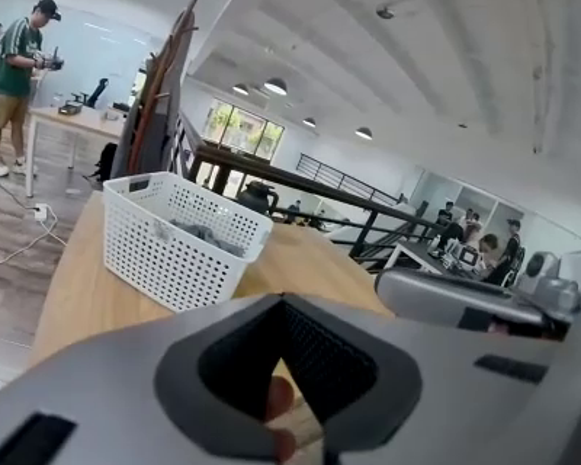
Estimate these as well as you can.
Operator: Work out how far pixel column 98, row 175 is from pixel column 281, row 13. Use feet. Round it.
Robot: Close to 14ft.
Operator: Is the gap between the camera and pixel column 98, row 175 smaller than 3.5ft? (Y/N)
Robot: N.
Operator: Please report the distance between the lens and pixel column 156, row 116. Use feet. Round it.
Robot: Approximately 3ft.
